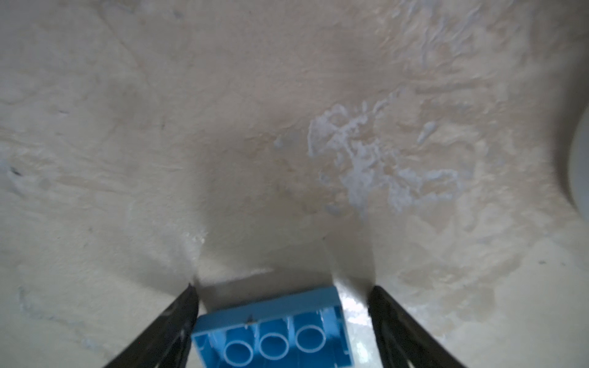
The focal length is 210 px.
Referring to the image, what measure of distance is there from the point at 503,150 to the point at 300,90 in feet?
0.272

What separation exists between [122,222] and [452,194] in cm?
14.1

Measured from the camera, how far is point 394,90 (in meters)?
0.077

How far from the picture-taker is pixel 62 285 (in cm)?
9.8

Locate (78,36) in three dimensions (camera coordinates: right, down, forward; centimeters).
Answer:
(-7.5, -4.8, 7.5)

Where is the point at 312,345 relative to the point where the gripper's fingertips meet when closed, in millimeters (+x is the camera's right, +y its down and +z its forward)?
(13, 14, -10)

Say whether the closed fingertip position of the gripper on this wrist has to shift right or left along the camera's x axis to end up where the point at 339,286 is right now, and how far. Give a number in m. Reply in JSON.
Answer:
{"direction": "right", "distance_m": 0.027}

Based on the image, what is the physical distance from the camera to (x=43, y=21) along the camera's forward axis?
2.94 inches

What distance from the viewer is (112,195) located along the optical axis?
0.289 ft

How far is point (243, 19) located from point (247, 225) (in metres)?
0.074

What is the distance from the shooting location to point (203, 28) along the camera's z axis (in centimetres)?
7.4

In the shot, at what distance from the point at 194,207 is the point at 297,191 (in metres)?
0.044

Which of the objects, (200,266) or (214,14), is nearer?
(214,14)

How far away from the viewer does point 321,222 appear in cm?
8.9

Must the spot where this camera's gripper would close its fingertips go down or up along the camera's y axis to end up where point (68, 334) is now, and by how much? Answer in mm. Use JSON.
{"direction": "down", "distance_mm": 23}

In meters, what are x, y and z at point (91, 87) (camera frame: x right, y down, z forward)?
(-0.073, -0.032, 0.079)

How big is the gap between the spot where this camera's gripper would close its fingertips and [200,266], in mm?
39

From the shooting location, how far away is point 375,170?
0.084 metres

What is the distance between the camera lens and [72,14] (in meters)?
0.074

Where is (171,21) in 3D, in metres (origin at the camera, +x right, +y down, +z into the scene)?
(-0.040, -0.053, 0.074)

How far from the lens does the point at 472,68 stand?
0.075 meters

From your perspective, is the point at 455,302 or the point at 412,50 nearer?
the point at 412,50

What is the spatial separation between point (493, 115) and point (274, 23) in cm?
8.8
